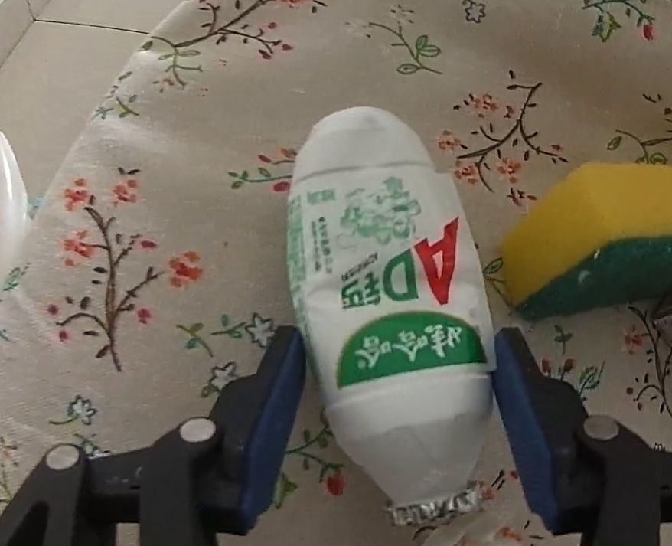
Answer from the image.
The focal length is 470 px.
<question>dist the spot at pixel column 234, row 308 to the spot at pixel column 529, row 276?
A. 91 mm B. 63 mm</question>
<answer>A.</answer>
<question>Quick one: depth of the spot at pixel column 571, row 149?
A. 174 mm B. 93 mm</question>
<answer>A.</answer>
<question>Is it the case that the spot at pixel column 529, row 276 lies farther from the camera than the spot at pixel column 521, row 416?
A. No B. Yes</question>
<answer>B.</answer>
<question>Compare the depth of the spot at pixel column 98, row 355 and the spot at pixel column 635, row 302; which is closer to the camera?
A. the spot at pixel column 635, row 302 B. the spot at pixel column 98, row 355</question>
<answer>B.</answer>
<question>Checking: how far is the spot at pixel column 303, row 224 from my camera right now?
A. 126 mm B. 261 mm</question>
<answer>A.</answer>
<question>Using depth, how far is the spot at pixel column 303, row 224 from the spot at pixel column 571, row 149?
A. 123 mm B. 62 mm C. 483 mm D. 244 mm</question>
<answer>A.</answer>
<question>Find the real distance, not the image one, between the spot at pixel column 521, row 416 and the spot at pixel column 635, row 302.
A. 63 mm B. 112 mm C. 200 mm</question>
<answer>B.</answer>
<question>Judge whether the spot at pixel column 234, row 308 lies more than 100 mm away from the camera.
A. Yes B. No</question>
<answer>A.</answer>
